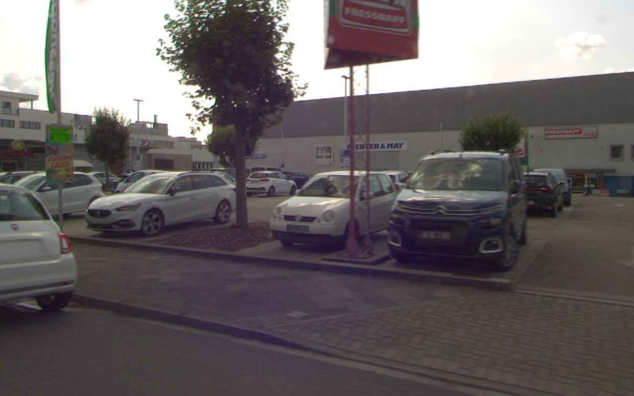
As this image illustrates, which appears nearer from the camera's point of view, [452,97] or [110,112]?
[110,112]

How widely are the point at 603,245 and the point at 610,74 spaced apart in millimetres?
52918

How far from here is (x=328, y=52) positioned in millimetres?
7793

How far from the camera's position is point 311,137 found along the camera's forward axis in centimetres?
7228

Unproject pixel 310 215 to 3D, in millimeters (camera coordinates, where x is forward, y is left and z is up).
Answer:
(9326, 134, -313)

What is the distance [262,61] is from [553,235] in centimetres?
764

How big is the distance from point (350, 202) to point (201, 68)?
4.55m

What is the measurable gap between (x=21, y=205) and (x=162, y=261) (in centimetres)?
277

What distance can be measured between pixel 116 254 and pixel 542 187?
44.6 ft

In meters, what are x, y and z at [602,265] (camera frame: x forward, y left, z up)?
(8.36, -4.50, -1.02)

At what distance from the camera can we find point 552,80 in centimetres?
5749

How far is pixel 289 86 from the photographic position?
458 inches

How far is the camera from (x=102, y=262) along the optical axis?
8.41 metres

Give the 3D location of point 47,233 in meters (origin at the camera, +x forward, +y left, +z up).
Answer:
(5.56, 3.07, -0.40)

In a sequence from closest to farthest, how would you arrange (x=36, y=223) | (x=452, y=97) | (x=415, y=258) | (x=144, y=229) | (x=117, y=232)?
(x=36, y=223) < (x=415, y=258) < (x=144, y=229) < (x=117, y=232) < (x=452, y=97)

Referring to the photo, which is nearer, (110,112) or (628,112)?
(110,112)

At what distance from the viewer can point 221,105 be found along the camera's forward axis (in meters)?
12.1

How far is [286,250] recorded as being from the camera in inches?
384

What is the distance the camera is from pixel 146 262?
8.56m

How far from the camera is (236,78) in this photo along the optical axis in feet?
35.8

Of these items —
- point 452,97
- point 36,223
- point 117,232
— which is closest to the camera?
point 36,223

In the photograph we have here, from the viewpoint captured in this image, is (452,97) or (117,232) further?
(452,97)

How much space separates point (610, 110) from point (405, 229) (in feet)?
186
